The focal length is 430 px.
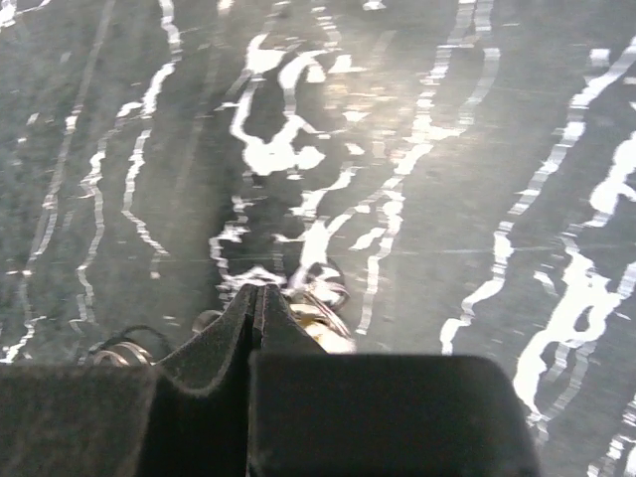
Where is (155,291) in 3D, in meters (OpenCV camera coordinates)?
(-0.060, 0.020, 0.155)

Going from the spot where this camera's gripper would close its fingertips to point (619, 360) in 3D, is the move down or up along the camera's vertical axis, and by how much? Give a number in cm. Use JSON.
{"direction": "down", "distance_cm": 2.9}

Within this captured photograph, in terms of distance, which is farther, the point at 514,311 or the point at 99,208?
the point at 514,311

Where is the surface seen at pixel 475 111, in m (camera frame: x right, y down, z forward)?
(0.051, -0.041, 0.145)

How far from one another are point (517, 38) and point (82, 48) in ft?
0.44

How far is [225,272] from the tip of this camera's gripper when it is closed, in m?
0.02

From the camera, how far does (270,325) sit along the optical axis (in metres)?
0.10

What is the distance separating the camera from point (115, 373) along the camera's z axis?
3.2cm

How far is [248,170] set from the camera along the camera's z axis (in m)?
0.14

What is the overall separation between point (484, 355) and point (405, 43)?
0.393ft

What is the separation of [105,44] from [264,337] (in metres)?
0.10

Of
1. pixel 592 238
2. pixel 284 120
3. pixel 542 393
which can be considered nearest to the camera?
pixel 284 120

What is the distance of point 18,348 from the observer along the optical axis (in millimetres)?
158

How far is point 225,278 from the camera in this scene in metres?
0.16

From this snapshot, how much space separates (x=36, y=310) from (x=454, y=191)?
0.16 m

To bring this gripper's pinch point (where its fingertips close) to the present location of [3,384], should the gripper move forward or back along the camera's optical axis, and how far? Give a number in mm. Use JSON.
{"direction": "back", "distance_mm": 117}

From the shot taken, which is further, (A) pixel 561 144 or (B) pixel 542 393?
(B) pixel 542 393

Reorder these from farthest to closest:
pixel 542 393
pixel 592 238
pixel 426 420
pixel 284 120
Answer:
1. pixel 542 393
2. pixel 592 238
3. pixel 284 120
4. pixel 426 420

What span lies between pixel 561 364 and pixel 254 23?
0.17m

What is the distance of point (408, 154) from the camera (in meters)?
0.15

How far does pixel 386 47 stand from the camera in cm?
13.6

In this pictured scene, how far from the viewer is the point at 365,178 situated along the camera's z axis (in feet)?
0.49

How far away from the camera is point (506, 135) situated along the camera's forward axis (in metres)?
0.15

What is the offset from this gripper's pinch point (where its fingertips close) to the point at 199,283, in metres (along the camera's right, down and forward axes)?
(-0.023, -0.002, 0.008)

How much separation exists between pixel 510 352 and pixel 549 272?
3.5cm

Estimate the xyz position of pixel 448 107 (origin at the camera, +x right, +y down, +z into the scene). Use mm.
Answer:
(42, -42, 144)
